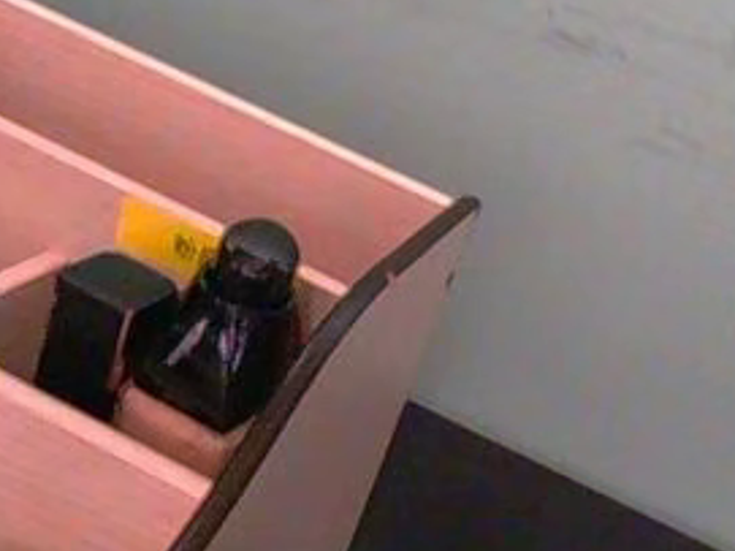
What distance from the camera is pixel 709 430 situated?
16.56 inches

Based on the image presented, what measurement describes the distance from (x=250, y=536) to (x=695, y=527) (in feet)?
0.902

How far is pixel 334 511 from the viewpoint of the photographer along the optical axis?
299 millimetres

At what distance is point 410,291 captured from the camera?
0.261 meters

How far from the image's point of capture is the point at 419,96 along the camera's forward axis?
42.1cm

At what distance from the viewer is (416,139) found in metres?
0.428

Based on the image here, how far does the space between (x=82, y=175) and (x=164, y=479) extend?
9.3cm

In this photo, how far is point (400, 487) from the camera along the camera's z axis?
40.5 centimetres

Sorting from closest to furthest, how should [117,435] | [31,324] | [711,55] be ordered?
1. [117,435]
2. [31,324]
3. [711,55]

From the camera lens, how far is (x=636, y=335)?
41.9cm

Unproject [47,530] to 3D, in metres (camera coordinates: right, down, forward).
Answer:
(-0.064, 0.052, 0.225)

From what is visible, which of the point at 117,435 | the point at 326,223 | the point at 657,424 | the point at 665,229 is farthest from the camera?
the point at 657,424

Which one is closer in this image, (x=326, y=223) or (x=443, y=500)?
(x=326, y=223)

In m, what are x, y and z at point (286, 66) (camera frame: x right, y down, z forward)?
(-0.032, -0.084, 0.440)

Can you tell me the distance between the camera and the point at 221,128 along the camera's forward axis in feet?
1.017

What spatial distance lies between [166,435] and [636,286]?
0.240 metres

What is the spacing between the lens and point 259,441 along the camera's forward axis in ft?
0.675

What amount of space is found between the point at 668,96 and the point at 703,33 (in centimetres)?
2.6

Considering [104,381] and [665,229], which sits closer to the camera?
[104,381]

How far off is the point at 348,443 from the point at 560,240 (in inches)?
6.88

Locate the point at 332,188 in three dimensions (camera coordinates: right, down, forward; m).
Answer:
(-0.009, -0.024, 0.302)

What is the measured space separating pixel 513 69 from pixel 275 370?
213 millimetres

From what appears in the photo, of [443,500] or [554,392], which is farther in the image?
[554,392]
